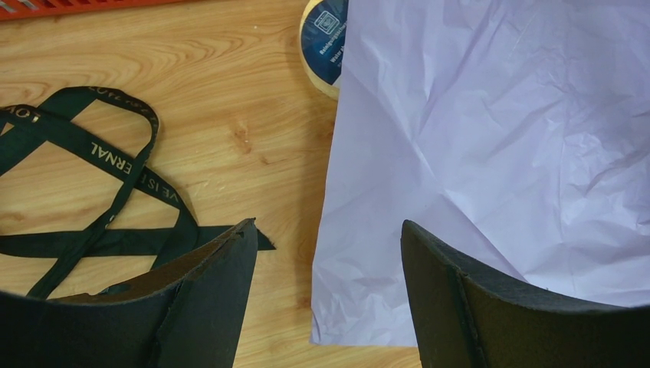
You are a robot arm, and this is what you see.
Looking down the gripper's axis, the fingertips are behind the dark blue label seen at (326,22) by twenty-three centimetres.
